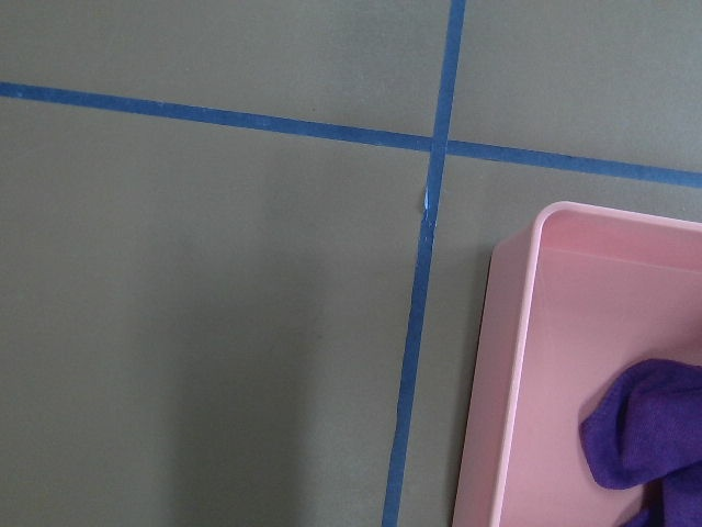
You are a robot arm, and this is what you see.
So how far away from us is the spot at pixel (x=341, y=26) in this picture?
Answer:
352 mm
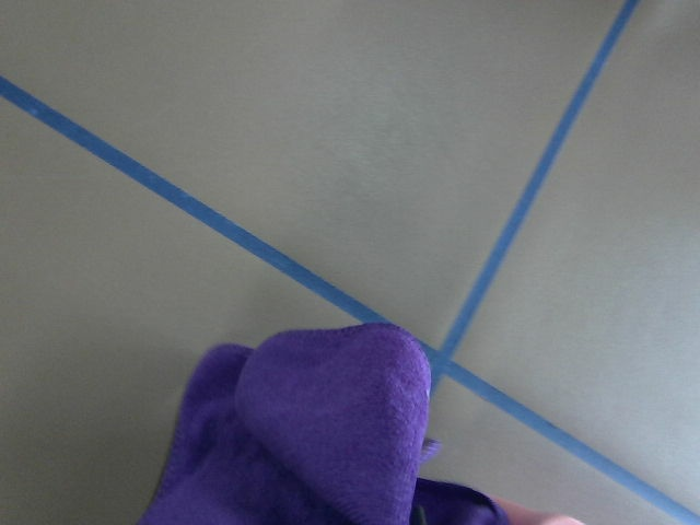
So how far away from us is the spot at pixel (x=176, y=137) in this picture?
Answer:
314 mm
